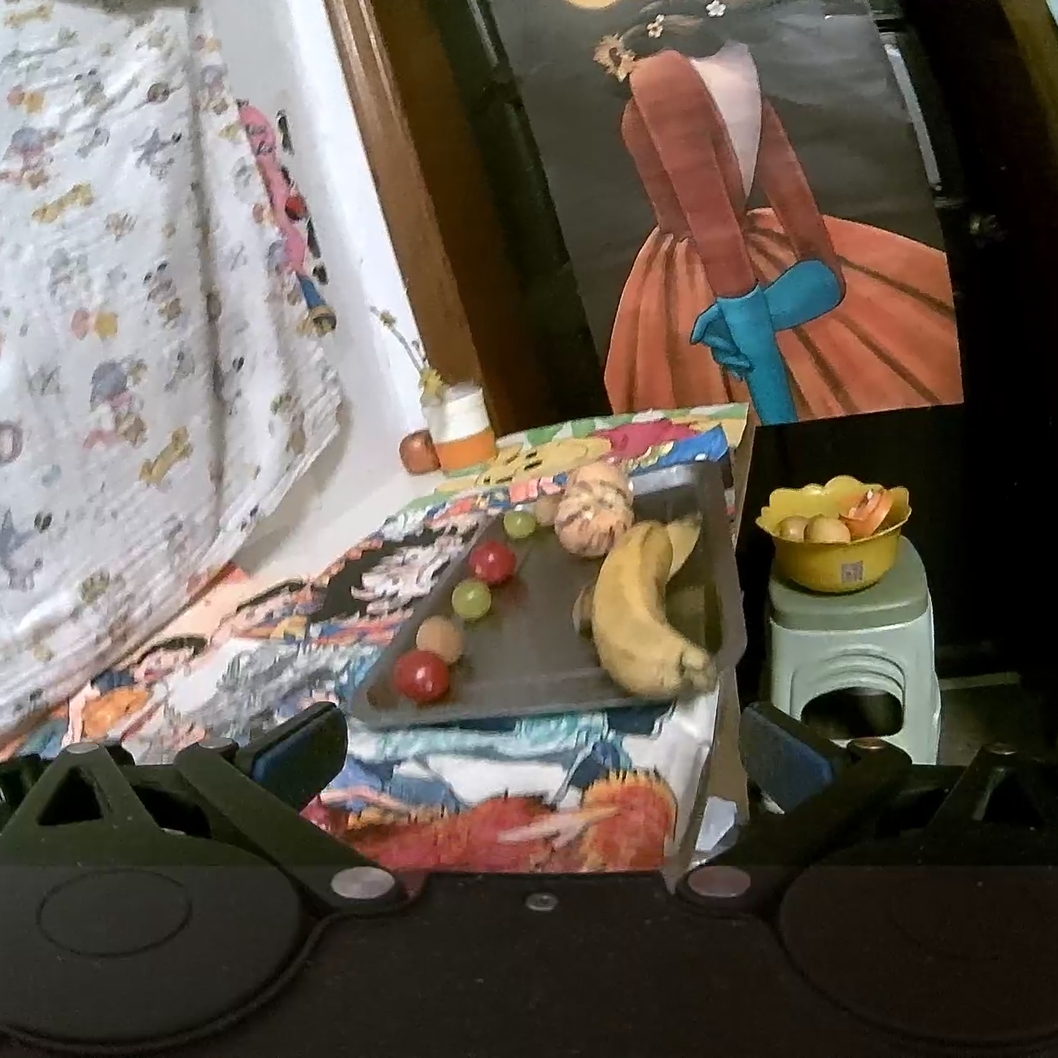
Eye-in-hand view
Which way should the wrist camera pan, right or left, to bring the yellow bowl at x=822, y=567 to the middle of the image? right
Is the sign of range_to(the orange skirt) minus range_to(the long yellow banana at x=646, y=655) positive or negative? positive
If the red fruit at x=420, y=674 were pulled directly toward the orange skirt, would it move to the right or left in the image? right
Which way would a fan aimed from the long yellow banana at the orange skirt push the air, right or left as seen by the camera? right
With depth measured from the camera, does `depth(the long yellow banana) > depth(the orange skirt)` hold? no
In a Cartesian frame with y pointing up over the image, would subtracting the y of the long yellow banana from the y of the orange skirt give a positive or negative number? positive
